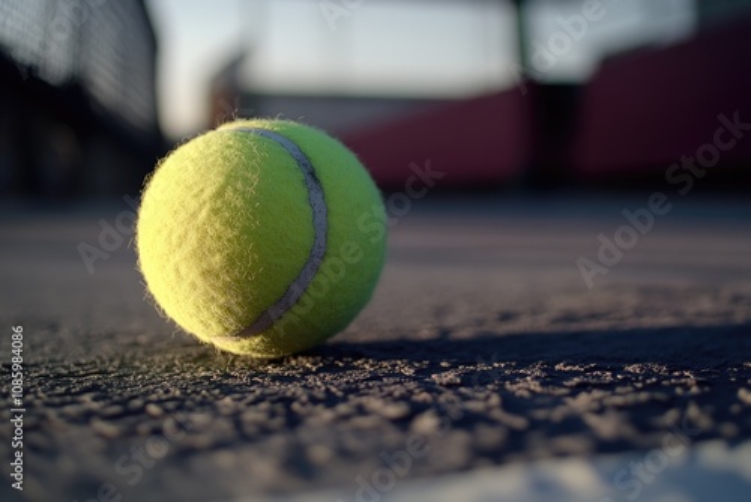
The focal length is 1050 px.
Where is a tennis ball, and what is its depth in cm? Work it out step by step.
Location: (262, 238)
Edge pixels: (138, 235), (385, 238)
Apparent size = sqrt((385 - 138)^2 + (238 - 235)^2) = 247 px
Real size ≈ 6.7 cm
Distance from the camera = focal length * real size / apparent size = 1050 * 6.7 / 247 = 28.5 cm
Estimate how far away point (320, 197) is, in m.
0.288
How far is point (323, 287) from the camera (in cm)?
28.5
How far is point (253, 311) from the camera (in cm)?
28.3
